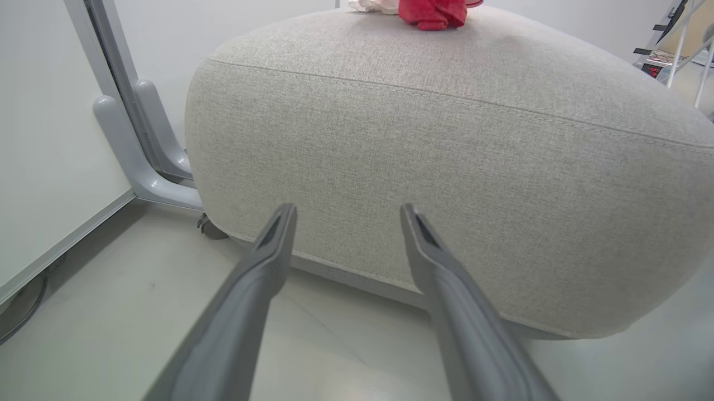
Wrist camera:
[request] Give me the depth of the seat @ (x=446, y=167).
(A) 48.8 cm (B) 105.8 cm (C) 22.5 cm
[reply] C
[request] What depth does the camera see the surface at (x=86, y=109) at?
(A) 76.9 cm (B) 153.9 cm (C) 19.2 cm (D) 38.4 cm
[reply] D
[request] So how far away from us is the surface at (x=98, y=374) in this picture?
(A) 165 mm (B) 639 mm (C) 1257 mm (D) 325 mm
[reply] D
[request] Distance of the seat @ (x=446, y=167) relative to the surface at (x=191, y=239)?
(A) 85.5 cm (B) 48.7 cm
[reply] B
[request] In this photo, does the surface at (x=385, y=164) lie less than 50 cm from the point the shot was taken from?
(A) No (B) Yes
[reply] B
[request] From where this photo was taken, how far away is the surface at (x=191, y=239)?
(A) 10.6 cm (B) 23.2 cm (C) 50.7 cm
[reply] C
